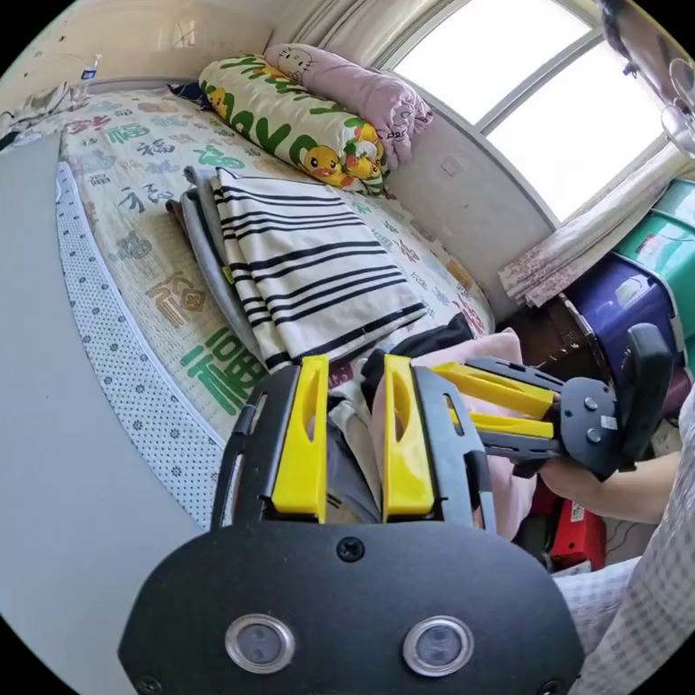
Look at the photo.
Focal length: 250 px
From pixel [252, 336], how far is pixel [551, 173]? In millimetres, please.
1603 millimetres

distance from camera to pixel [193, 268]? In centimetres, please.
30.4 centimetres

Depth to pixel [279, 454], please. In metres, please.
0.073 metres

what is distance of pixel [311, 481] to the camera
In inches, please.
2.6 inches

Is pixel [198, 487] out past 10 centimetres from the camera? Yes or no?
yes

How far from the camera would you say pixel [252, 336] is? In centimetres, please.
27.5 centimetres

